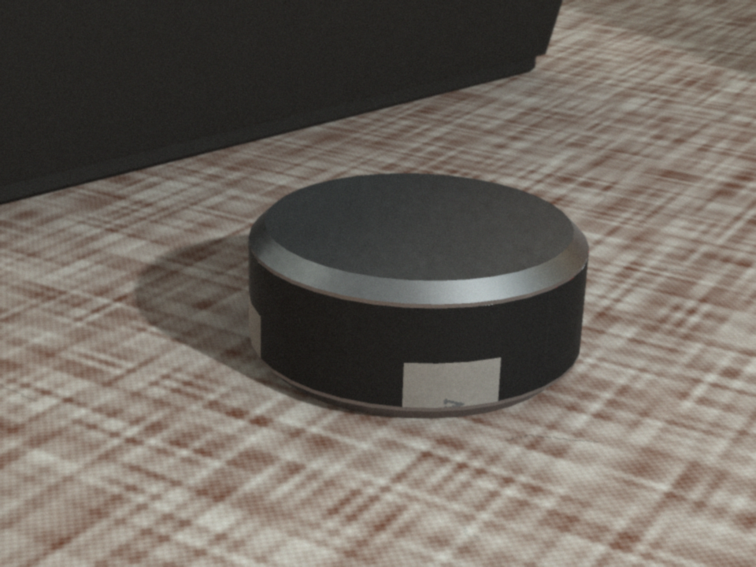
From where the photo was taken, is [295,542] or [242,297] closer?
[295,542]

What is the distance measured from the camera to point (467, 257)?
0.33 m

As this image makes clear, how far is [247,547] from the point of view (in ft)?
0.92

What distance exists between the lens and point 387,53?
557 mm

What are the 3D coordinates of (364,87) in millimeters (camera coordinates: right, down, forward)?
(-5, -77, 559)

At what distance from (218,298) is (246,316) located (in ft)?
0.05

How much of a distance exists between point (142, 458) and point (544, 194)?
21.5 centimetres

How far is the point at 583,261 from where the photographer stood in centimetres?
34.2

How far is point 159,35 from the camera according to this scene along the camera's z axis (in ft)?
1.53

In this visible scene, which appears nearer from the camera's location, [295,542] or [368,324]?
[295,542]

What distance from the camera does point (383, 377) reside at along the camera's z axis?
324 mm

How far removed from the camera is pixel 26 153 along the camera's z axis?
453 millimetres

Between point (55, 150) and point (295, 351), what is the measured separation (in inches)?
6.51

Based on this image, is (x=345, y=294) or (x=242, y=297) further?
(x=242, y=297)

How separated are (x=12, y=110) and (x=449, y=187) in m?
0.15

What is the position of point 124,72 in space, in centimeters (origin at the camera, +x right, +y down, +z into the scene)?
(-8.3, -6.9, 46.4)

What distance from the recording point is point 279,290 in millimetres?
332

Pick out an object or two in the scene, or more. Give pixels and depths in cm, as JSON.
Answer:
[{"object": "can", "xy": [416, 294], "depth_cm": 31.7}]
